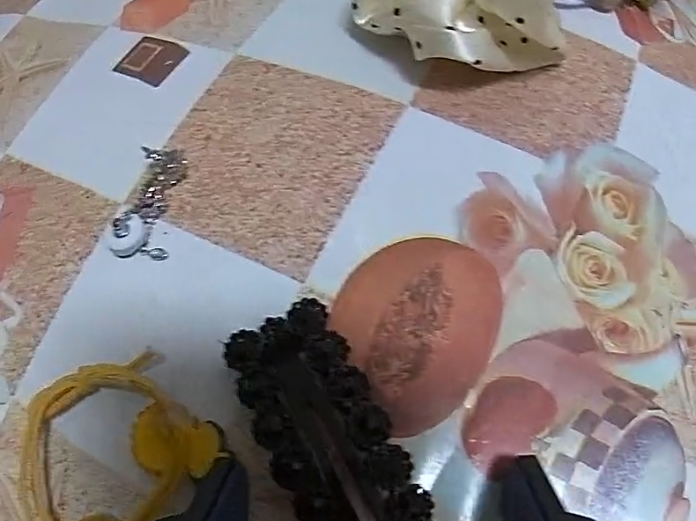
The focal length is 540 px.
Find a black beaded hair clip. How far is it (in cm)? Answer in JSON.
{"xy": [316, 418], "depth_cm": 12.3}
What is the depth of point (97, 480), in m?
0.126
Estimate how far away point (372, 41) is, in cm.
16.7
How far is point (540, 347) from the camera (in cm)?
13.5
